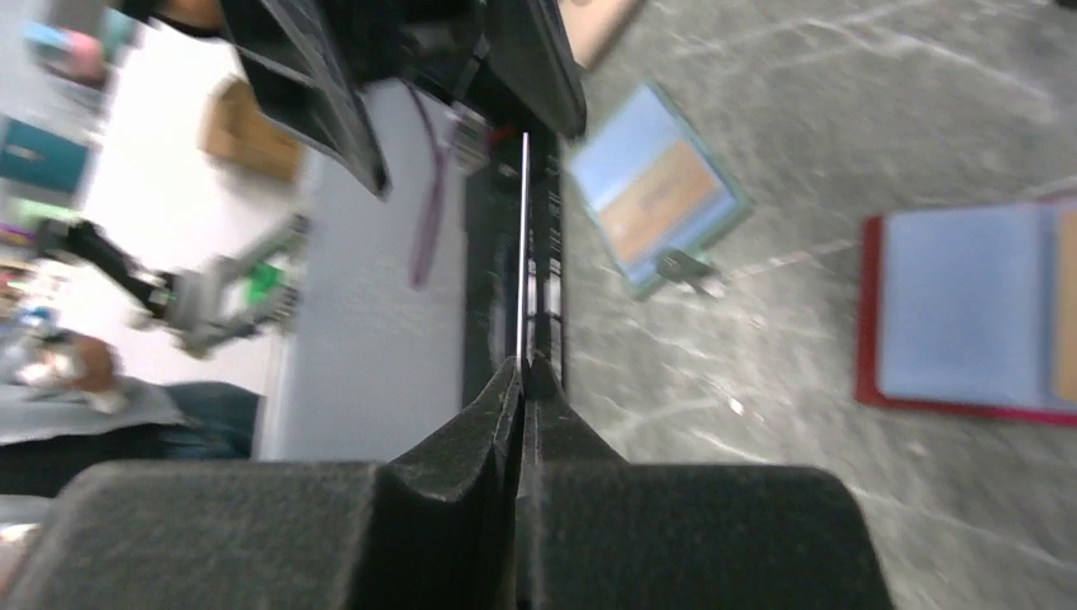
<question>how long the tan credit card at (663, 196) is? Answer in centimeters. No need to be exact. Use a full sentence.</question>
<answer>The real-world length of the tan credit card at (663, 196) comes to approximately 9 cm.</answer>
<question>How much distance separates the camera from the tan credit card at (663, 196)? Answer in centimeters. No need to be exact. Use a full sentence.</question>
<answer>Seen from the camera, the tan credit card at (663, 196) lies at a depth of 41 cm.</answer>
